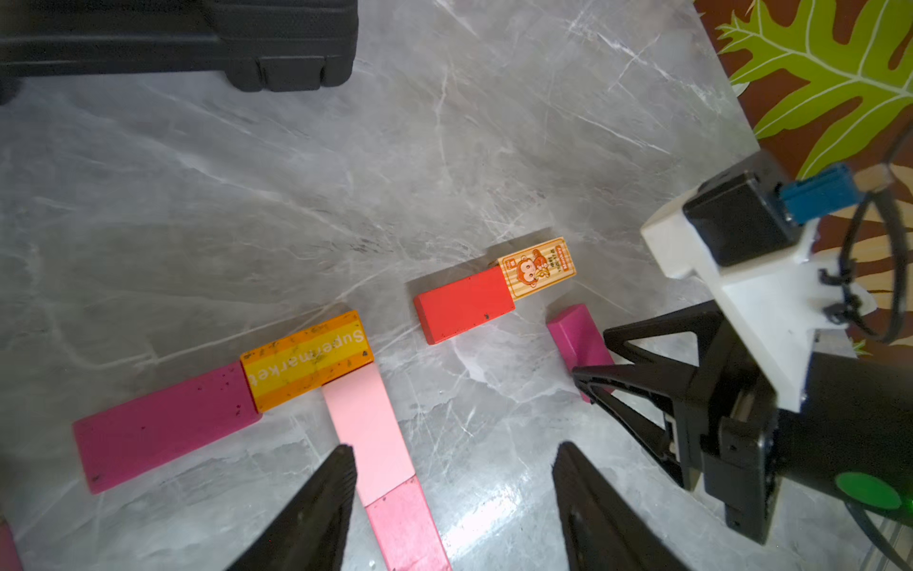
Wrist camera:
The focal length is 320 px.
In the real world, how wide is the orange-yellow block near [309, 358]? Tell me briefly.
Probably around 3 centimetres.

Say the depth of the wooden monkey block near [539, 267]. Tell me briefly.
Somewhere near 22 centimetres.

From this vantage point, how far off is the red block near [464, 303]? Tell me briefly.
The depth is 20 centimetres.

